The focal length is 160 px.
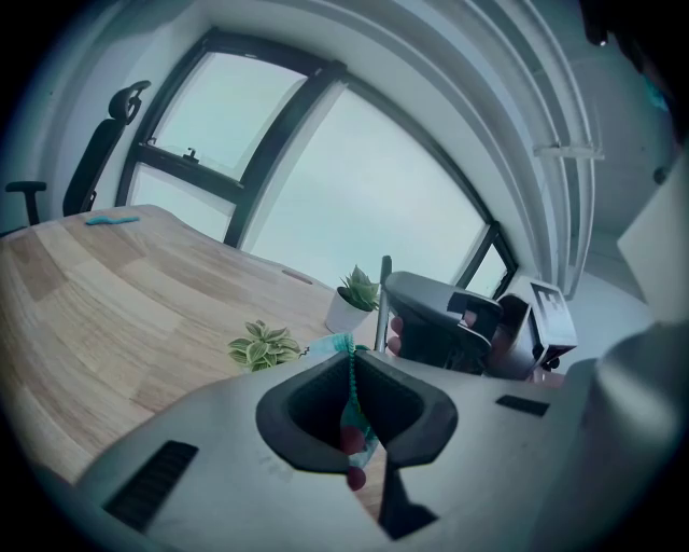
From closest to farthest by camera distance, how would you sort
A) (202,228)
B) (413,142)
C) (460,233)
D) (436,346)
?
(436,346) → (202,228) → (413,142) → (460,233)

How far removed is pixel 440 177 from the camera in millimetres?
946

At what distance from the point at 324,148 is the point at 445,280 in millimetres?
1348

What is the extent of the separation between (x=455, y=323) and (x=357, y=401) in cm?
9.0

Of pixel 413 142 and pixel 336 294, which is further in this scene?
pixel 413 142

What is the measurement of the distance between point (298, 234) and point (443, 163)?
1065 mm

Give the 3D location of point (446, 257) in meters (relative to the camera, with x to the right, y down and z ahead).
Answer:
(0.805, -0.139, 1.208)

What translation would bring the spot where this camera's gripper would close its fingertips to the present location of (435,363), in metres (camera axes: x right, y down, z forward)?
(0.070, 0.027, 0.014)

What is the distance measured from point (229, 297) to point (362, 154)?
36.98 inches

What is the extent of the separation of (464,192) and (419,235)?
1.776ft

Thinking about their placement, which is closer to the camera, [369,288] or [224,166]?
[369,288]

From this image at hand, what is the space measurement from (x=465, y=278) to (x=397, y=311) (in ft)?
4.87

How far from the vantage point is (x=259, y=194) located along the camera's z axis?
27.68 inches

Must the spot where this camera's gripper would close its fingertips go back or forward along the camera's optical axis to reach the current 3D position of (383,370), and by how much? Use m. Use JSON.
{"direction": "back", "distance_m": 0.032}

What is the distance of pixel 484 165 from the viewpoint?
700 millimetres

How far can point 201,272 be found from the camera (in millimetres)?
306

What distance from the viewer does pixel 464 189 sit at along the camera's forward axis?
38.92 inches

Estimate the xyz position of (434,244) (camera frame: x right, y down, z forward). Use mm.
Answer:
(652, -225, 1131)

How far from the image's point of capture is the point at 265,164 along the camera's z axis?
0.63 m

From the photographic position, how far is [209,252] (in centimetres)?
38.8

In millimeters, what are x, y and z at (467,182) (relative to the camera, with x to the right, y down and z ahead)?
(885, -675, 946)

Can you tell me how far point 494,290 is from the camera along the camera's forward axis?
1588mm

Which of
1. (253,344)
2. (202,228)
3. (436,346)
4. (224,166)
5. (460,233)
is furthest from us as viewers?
(460,233)

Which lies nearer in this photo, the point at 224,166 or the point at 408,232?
the point at 224,166

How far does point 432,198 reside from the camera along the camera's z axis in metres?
0.99

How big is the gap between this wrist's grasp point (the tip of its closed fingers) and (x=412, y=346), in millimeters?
63

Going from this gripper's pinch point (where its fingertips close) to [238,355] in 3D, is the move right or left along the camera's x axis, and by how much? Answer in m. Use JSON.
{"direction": "left", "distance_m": 0.138}
